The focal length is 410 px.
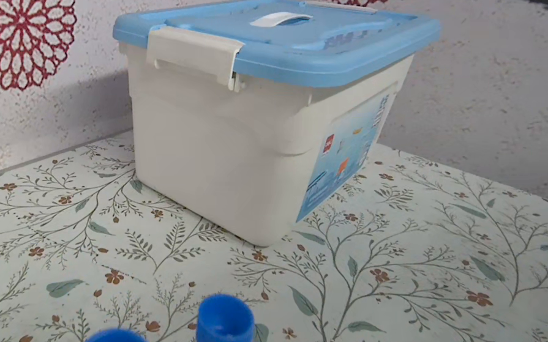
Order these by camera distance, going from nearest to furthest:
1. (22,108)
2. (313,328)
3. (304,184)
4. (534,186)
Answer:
(313,328) < (304,184) < (22,108) < (534,186)

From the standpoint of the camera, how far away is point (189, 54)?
1.157 ft

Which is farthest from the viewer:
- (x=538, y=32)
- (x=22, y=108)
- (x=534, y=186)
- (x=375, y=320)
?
(x=534, y=186)

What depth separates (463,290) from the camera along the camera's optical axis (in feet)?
1.466

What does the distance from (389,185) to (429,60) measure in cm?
22.5

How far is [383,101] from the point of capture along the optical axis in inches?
21.33

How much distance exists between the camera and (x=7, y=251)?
33.0cm

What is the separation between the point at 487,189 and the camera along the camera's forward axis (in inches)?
25.22

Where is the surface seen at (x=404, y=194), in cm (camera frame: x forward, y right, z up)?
(58.9, 14.4, -2.7)

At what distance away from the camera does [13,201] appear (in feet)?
1.295

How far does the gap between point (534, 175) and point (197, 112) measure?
1.679 feet

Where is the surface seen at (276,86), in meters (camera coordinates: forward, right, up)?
(0.341, -0.001, 0.062)

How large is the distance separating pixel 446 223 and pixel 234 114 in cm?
28.9

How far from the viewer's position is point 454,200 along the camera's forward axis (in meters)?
0.600

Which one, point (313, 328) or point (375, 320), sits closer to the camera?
point (313, 328)

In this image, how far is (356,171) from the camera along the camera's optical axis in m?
0.581

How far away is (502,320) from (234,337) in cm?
36.5

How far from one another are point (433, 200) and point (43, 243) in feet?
1.495

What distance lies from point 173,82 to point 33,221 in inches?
7.83

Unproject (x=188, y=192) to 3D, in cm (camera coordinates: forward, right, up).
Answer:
(44.2, -9.1, -2.2)

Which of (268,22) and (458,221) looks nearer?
(268,22)

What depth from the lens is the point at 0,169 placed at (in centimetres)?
47.7

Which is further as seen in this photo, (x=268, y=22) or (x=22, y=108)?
(x=22, y=108)
